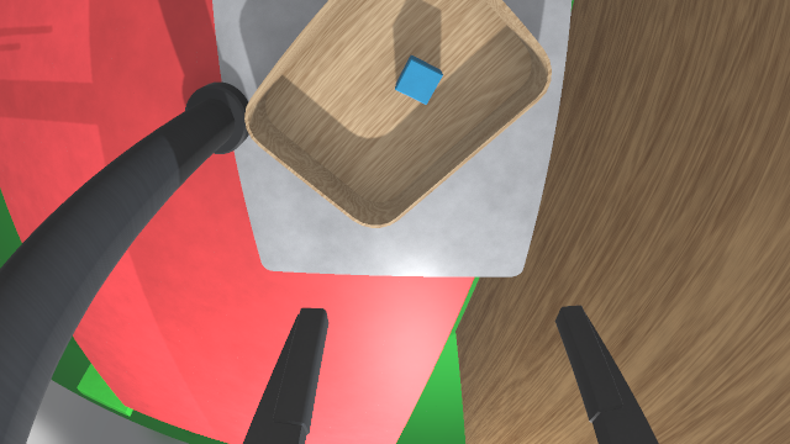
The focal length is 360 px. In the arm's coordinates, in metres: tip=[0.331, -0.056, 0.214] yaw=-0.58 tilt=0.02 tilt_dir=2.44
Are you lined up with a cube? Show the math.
Cube: at (419, 79)
Where the gripper would land: (420, 87)
Gap right in the picture ≈ -0.002 m
Gap up in the picture ≈ 0.008 m
Picture right, in the arm's axes = (cos(yaw), sin(yaw)) = (cos(-0.58), sin(-0.58)) = (0.836, -0.548)
Picture up, in the arm's axes = (-sin(yaw), cos(yaw)) = (0.548, 0.836)
Move = gap right · picture right + gap up · picture up = -0.002 · (0.836, -0.548) + 0.008 · (0.548, 0.836) = (0.003, 0.008) m
Target = tip + move = (0.331, -0.056) + (0.003, 0.008) = (0.334, -0.048) m
Length of the move = √(0.003² + 0.008²) = 0.009 m
Lined up (within 0.02 m)? 0.009 < 0.02, so yes
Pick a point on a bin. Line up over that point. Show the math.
Bin: at (379, 127)
Where the gripper would land: (420, 87)
Gap right in the picture ≈ -0.045 m
Gap up in the picture ≈ -0.056 m
Picture right, in the arm's axes = (cos(yaw), sin(yaw)) = (cos(-0.58), sin(-0.58)) = (0.836, -0.548)
Picture up, in the arm's axes = (-sin(yaw), cos(yaw)) = (0.548, 0.836)
Move = gap right · picture right + gap up · picture up = -0.045 · (0.836, -0.548) + (-0.056) · (0.548, 0.836) = (-0.068, -0.022) m
Target = tip + move = (0.331, -0.056) + (-0.068, -0.022) = (0.263, -0.078) m
Length of the move = √((-0.068)² + (-0.022)²) = 0.071 m
Lined up already (within 0.02 m)? 0.071 ≥ 0.02, so no
